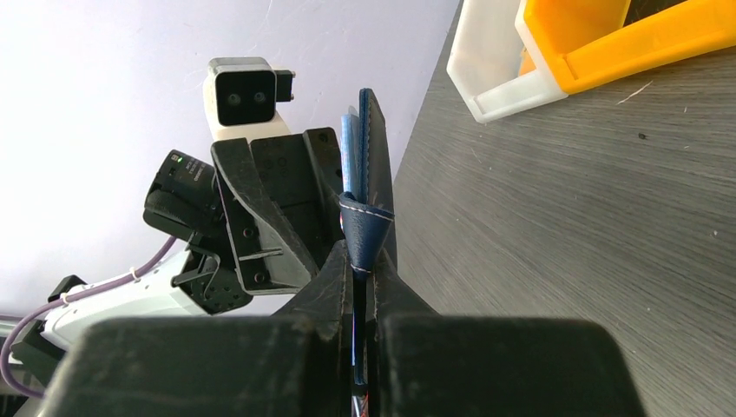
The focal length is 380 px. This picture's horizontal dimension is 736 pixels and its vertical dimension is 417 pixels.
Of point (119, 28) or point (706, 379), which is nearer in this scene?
point (706, 379)

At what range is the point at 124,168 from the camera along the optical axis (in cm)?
65.7

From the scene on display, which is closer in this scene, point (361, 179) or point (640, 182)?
point (361, 179)

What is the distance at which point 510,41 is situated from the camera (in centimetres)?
38.8

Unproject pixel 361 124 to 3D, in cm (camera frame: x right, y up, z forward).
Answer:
(-0.3, 2.8, 12.6)

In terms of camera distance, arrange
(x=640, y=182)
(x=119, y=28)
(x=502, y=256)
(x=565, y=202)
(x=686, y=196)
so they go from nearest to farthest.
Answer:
(x=686, y=196) → (x=640, y=182) → (x=565, y=202) → (x=502, y=256) → (x=119, y=28)

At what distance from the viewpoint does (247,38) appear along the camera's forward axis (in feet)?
2.070

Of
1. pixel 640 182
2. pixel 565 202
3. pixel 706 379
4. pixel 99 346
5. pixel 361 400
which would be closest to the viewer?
pixel 99 346

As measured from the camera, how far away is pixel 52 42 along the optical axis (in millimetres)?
578

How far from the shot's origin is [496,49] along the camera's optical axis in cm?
38.5

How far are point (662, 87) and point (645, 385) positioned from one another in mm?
182

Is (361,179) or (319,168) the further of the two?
(319,168)

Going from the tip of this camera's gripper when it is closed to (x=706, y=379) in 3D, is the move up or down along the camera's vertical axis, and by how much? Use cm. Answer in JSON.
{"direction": "down", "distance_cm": 6.5}

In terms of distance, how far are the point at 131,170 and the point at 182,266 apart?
15.65 inches

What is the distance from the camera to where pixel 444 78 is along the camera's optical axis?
0.591 metres

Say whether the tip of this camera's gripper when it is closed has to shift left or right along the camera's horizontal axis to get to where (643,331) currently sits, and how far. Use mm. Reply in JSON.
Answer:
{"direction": "right", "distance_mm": 159}

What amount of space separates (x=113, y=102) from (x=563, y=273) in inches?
27.79

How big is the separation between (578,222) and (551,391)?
281 mm

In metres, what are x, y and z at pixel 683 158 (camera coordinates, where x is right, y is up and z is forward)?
(0.182, 0.030, 0.216)

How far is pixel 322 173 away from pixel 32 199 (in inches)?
26.60

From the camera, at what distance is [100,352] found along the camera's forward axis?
3.2 cm

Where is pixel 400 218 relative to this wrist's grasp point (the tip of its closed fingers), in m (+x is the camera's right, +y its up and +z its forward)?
(0.053, 0.002, 0.472)

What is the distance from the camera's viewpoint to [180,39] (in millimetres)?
612

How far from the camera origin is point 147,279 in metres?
0.380

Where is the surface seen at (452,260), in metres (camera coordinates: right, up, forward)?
(0.095, -0.058, 0.431)

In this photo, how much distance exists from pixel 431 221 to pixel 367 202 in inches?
15.54

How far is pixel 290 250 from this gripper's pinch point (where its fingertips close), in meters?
0.062
